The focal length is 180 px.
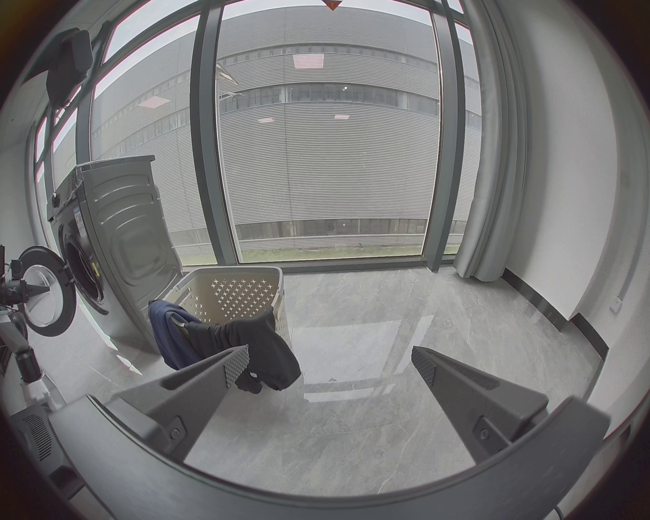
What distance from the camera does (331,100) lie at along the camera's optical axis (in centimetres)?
78.5

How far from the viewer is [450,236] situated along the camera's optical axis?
1188 mm

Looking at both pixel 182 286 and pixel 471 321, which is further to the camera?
pixel 471 321

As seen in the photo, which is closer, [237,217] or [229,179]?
[229,179]

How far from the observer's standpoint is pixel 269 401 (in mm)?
484

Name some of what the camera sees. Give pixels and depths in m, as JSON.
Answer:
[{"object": "basket", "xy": [232, 291], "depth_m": 0.631}]

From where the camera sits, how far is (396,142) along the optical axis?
91.8 centimetres

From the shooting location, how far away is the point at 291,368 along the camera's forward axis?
42.8 cm

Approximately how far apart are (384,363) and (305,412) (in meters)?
0.34

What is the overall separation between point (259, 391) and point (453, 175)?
1408 mm

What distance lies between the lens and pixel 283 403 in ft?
1.58

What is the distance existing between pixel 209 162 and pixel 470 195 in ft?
5.73

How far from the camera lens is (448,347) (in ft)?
2.09

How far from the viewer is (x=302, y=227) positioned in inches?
45.54

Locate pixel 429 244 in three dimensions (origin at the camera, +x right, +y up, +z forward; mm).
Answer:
(785, 116, 1199)

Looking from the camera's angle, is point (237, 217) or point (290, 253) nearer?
point (237, 217)

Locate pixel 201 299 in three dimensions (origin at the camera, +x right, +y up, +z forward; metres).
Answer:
(-0.486, -0.158, 0.594)

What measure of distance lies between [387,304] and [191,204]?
1408mm
